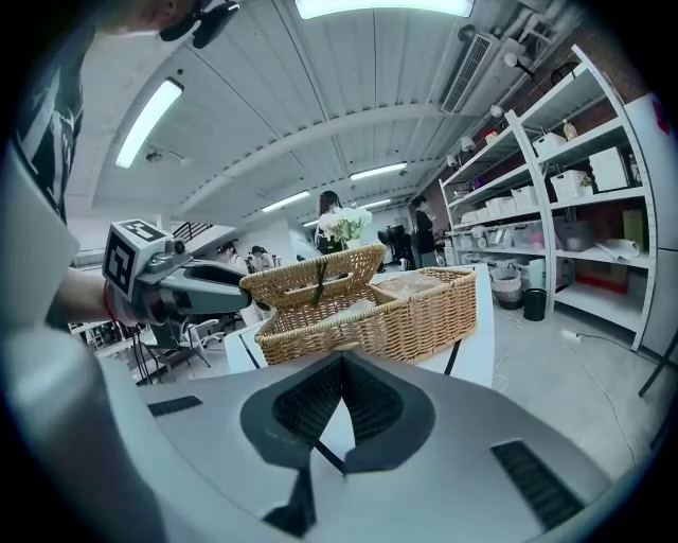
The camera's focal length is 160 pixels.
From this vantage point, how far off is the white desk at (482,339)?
~0.17 meters.
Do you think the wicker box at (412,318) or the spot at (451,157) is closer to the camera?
The wicker box at (412,318).
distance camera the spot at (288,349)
~0.16 meters.
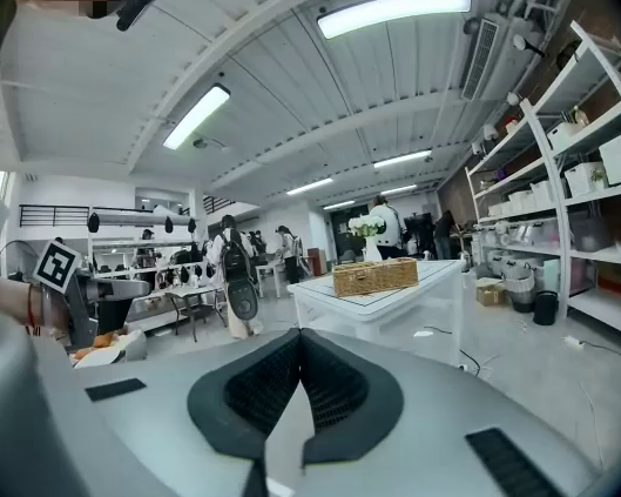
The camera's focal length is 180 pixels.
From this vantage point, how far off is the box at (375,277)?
~0.61 meters.
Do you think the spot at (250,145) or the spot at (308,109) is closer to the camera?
The spot at (308,109).
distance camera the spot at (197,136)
~2.18 meters.
